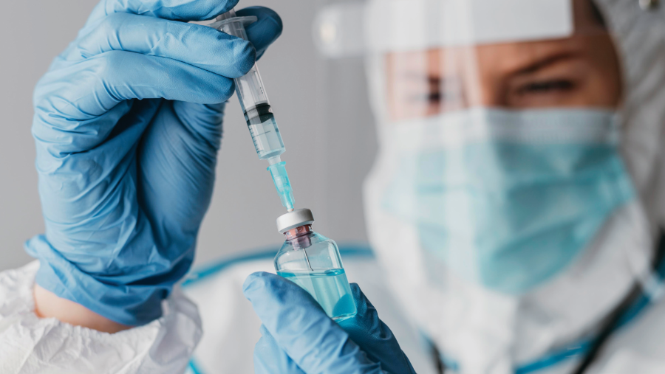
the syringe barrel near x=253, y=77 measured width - 11 mm
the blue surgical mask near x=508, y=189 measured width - 165 mm
